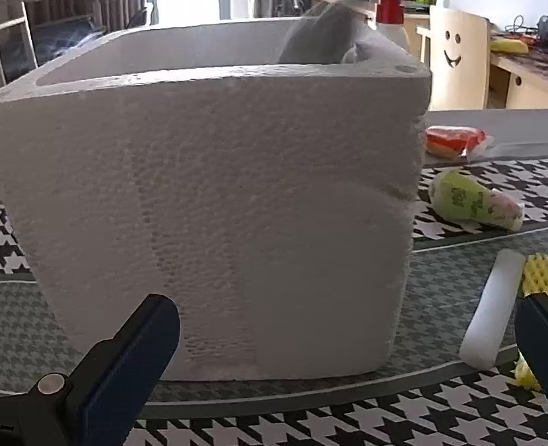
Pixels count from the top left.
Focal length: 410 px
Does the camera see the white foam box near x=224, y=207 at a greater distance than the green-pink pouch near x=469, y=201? No.
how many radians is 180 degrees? Pi, about 3.14 rad
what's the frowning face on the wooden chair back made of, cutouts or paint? It's smiling, not frowning; looks like cutouts.
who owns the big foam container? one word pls Unknown
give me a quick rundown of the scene A large white foam box sits on a table covered with a black, white and grey houndstooth cloth, with dark gripper fingers at the bottom edges. To its right are a red-orange packet, a green and pink pouch, a white stick and some yellow netting. Behind it is a room with a pale wooden chair and a cluttered desk.
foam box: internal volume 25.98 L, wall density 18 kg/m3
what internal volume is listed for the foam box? The foam box's listed internal volume is 25.98 L.
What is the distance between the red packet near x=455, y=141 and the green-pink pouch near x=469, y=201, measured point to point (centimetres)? 13.2 cm.
